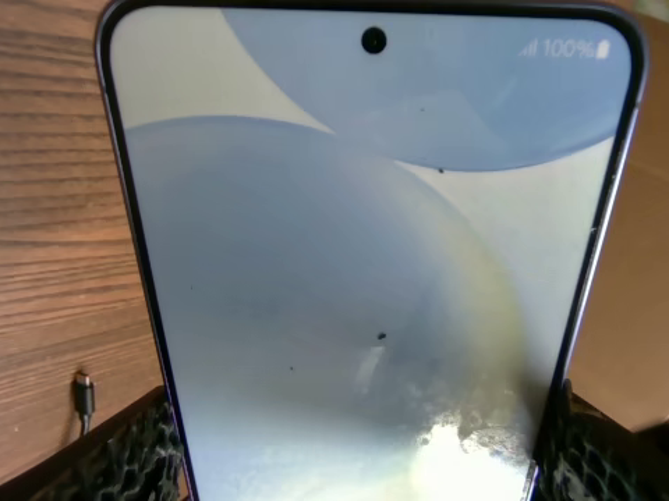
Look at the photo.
Q: Depth to the spot at (455, 240), please. Measure in mm.
A: 71
Q: Can you tell me whether the spot at (120, 245) or the spot at (406, 313) is closer to the camera?
A: spot at (406, 313)
Q: What is the depth value of the spot at (382, 235) in mm?
A: 72
Q: Quick one: depth of the phone at (371, 265) in mm?
A: 74
